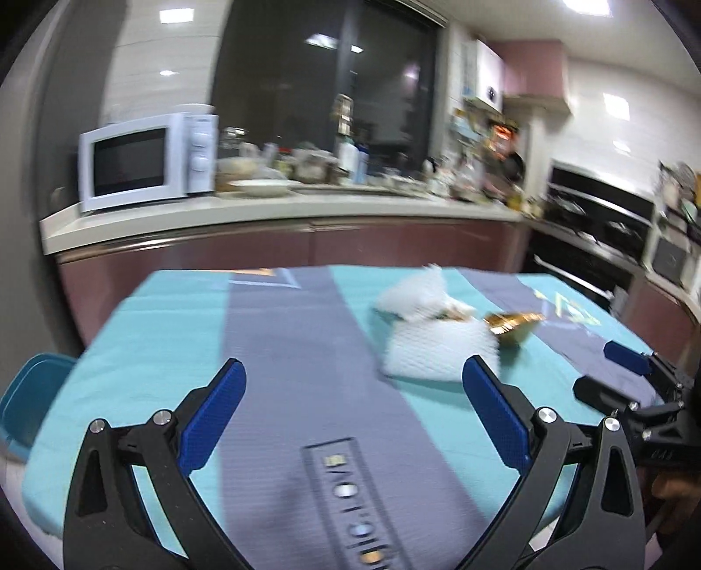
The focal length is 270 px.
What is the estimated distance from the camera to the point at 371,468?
161 mm

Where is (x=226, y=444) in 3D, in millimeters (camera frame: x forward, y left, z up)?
(160, 95, -120)

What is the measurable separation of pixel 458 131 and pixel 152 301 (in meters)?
1.936

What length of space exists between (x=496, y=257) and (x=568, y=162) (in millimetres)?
1128

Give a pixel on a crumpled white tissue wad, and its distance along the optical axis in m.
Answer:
(414, 294), 0.299 m

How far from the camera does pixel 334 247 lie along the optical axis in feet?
2.618

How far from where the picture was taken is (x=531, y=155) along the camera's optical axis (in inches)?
65.72

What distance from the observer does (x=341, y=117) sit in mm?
955

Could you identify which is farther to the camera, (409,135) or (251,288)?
(409,135)

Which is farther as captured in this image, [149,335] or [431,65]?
[431,65]

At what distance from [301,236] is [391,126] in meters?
1.300

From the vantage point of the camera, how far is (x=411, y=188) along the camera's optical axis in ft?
4.598

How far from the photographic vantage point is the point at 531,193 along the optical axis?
5.783 ft

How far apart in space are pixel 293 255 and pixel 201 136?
478mm

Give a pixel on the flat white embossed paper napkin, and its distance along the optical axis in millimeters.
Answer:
(434, 349), 244 millimeters

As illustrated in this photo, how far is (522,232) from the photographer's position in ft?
4.885

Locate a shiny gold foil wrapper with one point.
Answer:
(513, 327)

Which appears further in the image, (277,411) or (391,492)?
(277,411)

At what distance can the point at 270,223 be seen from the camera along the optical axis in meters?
0.671

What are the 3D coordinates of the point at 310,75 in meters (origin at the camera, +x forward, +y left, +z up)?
(1.124, 0.232, 1.111)
